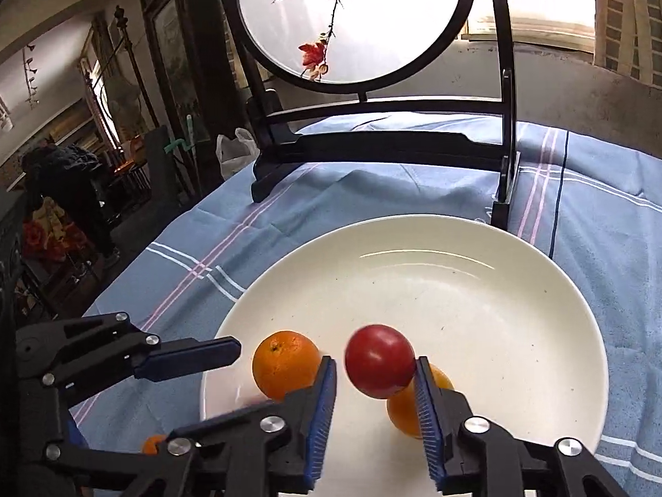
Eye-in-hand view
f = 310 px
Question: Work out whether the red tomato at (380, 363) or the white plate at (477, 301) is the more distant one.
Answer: The white plate

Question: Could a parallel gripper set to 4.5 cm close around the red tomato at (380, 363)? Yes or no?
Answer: Yes

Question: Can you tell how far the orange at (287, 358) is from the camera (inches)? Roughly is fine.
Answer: 7 in

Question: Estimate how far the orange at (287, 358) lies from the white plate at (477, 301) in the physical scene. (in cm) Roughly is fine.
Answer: 14 cm

